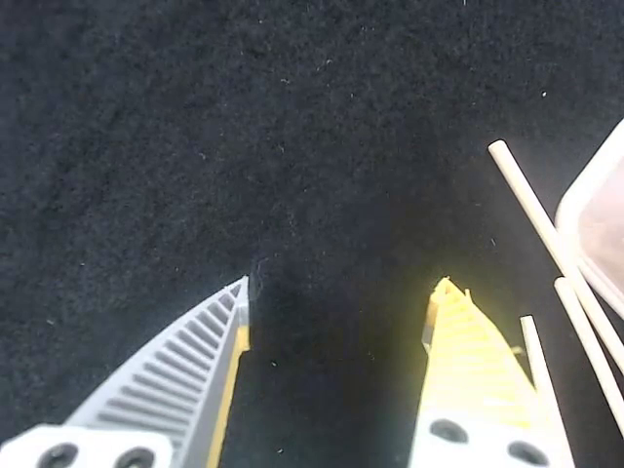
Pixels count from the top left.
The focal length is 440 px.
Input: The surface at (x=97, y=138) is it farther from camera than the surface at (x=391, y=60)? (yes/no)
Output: No.
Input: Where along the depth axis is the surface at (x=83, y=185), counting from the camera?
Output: About 0.137 metres.
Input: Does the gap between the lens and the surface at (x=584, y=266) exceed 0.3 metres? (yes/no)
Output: No.
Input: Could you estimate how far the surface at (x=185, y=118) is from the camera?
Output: About 0.144 metres.
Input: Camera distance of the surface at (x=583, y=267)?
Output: About 0.174 metres.
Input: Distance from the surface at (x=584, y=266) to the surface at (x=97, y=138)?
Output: About 0.182 metres.
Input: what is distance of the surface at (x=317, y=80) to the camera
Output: About 0.154 metres.
